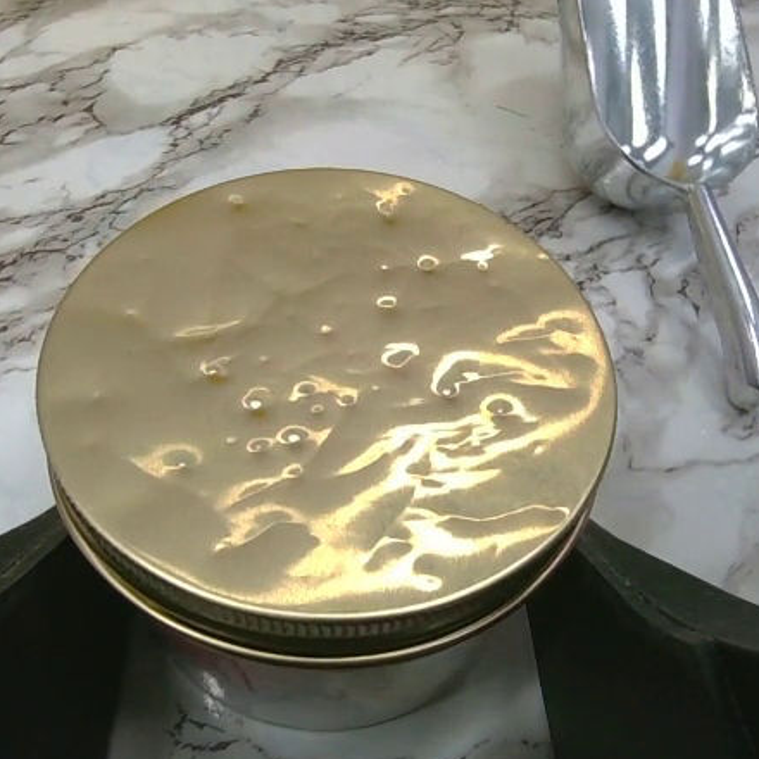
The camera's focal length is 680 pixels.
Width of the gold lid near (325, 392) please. 3.1 inches.
